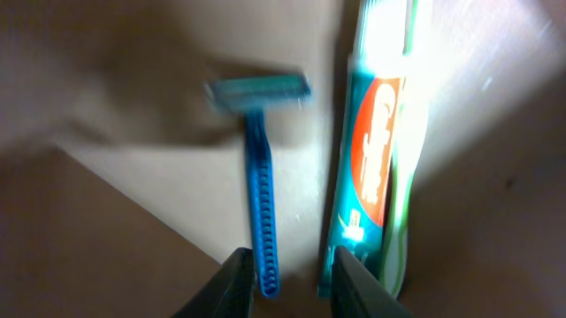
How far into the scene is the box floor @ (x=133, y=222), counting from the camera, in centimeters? Approximately 13.2 cm.
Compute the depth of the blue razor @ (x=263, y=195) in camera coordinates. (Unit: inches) Approximately 5.4 in.
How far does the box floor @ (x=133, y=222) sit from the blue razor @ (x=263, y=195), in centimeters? Approximately 6.1 cm.
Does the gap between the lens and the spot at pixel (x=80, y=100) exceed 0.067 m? Yes.
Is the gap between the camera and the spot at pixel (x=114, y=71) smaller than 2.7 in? No.
